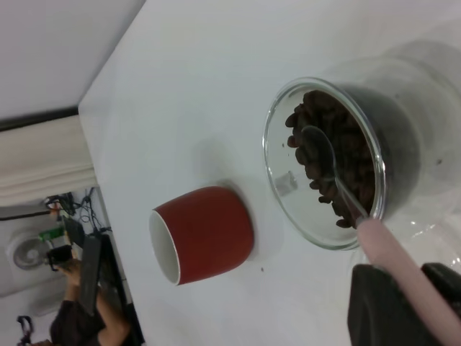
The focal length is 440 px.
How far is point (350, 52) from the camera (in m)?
0.280
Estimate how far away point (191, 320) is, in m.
0.697
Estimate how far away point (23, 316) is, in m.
2.633
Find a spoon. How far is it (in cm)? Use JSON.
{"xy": [434, 313], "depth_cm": 10.3}
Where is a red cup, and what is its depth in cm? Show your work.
Location: (202, 238)
Edge pixels: (187, 193), (215, 275)
Span in the image = sqrt((215 - 187)**2 + (275 - 193)**2) = 87 px
True span ~ 8.7 cm
Depth = focal length * true span / span in the image = 440 * 8.7 / 87 = 44.0 cm
